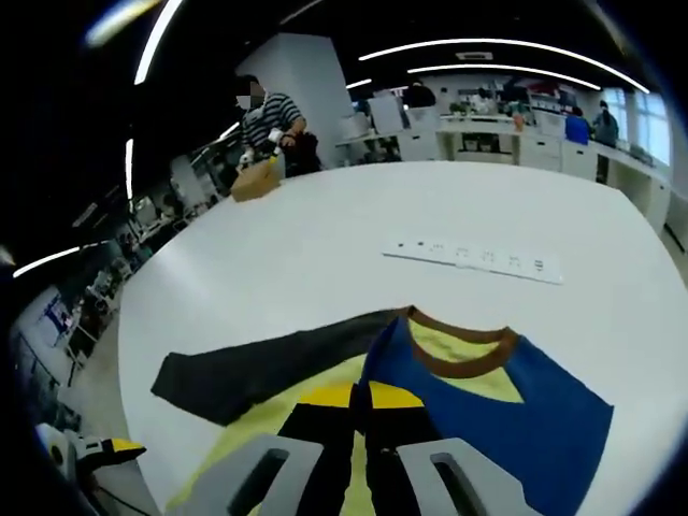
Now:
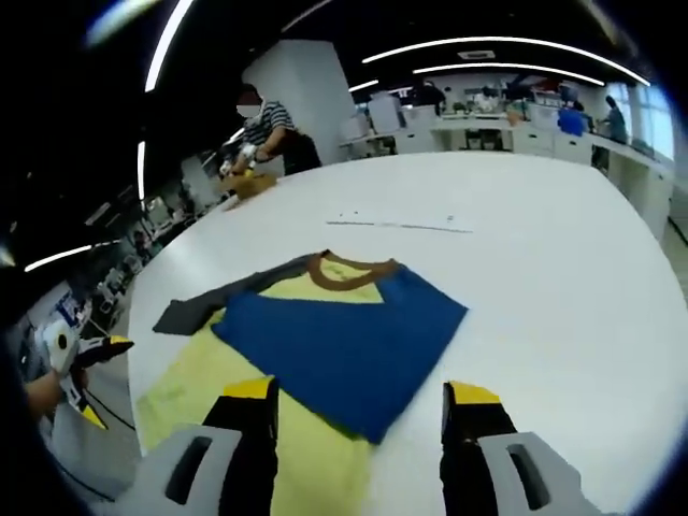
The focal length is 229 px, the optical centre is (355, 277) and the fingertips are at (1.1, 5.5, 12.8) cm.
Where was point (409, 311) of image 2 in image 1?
[552, 413]
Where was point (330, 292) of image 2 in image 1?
[446, 382]
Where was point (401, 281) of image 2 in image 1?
[527, 362]
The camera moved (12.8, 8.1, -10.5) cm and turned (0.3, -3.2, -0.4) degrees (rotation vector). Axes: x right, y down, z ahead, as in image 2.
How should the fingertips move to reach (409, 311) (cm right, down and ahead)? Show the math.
Match in image 1: (552, 413)
Lens distortion: too large to triangulate
Depth ≈ 22.6 cm
Right of the camera ≈ 5.4 cm
Down from the camera ≈ 3.5 cm
Offset = (right, down, depth) - fingertips = (5.4, 3.5, 22.6) - (1.1, 5.5, 12.8) = (4.3, -2.0, 9.8) cm
If I closed now, would that point be between the fingertips? no
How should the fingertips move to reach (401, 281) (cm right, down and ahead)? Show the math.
Match in image 1: (527, 362)
Lens distortion: too large to triangulate
Depth ≈ 26.3 cm
Right of the camera = (x - centre x) * depth / focal length = (401 - 355) * 26.3 / 229 = 5.3 cm
Down from the camera = (y - centre y) * depth / focal length = (281 - 277) * 26.3 / 229 = 0.5 cm
Offset = (right, down, depth) - fingertips = (5.3, 0.5, 26.3) - (1.1, 5.5, 12.8) = (4.2, -5.0, 13.5) cm
If I closed now, would that point be between the fingertips? no
